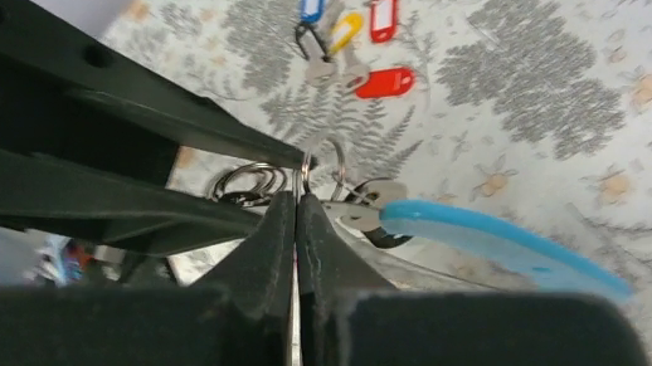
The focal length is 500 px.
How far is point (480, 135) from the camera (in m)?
0.310
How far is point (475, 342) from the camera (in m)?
0.032
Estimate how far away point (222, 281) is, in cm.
8.0
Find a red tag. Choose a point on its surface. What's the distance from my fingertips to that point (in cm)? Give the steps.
Where the fingertips would meet: at (297, 204), depth ≈ 14.9 cm
Red tag: at (394, 81), depth ≈ 36.0 cm
Forward = object depth − fingertip depth = 36.0 − 14.9 = 21.1 cm
Right of the fingertips ≈ 6.9 cm
Down from the fingertips ≈ -6.4 cm
Straight-line distance = √(forward² + right² + down²) = √(21.1² + 6.9² + (-6.4)²) = 23.1 cm
